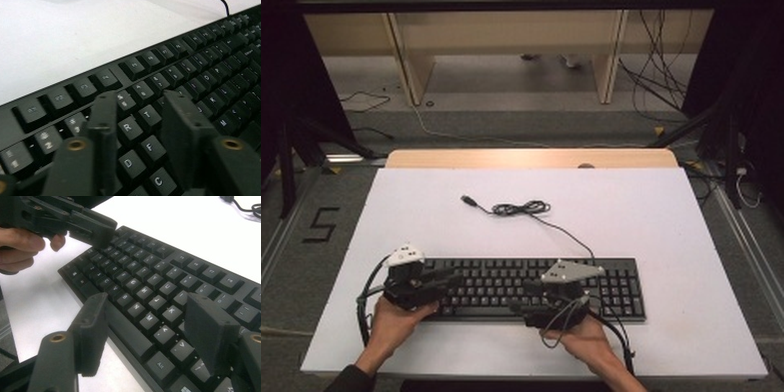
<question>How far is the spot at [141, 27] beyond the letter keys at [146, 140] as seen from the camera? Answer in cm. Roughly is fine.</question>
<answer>approx. 10 cm</answer>
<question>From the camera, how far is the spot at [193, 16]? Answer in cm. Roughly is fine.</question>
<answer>approx. 30 cm</answer>
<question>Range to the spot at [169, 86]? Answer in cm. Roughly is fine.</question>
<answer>approx. 18 cm</answer>
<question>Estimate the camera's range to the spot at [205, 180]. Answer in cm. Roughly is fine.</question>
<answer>approx. 8 cm</answer>
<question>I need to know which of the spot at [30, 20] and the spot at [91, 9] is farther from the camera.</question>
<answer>the spot at [91, 9]</answer>
